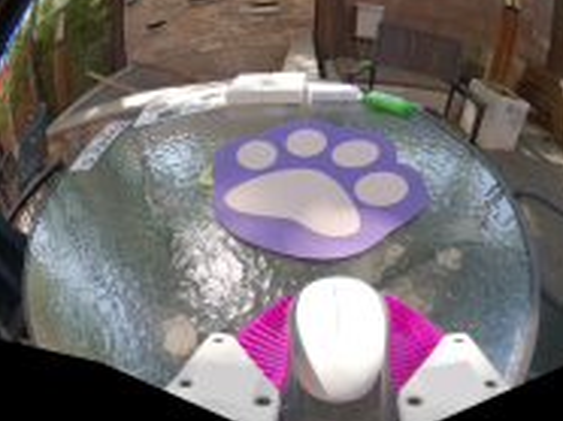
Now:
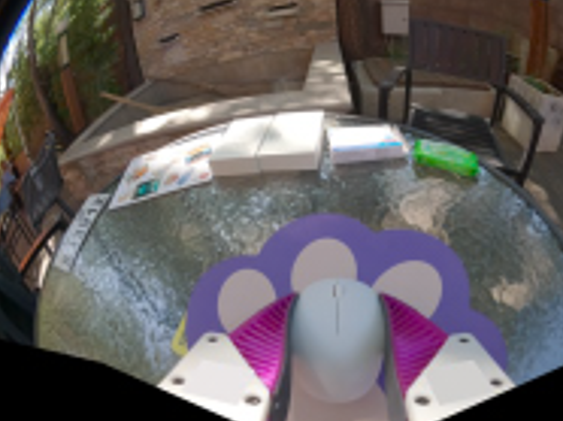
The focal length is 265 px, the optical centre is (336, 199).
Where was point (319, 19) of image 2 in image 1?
[297, 18]
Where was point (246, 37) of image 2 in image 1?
[228, 30]
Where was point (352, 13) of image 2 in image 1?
[329, 15]
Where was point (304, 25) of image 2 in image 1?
[283, 23]
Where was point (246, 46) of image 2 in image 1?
[226, 39]
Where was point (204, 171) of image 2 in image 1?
[218, 102]
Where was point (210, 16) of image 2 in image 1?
[197, 7]
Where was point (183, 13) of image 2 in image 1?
[172, 2]
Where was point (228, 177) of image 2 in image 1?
[237, 105]
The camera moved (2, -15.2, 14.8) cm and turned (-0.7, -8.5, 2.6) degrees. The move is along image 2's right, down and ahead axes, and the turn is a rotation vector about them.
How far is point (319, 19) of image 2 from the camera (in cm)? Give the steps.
Match in image 1: (297, 18)
Lens distortion: too large to triangulate
Depth ≈ 236.8 cm
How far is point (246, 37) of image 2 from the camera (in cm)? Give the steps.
Match in image 1: (228, 30)
Lens distortion: too large to triangulate
Depth ≈ 244.7 cm
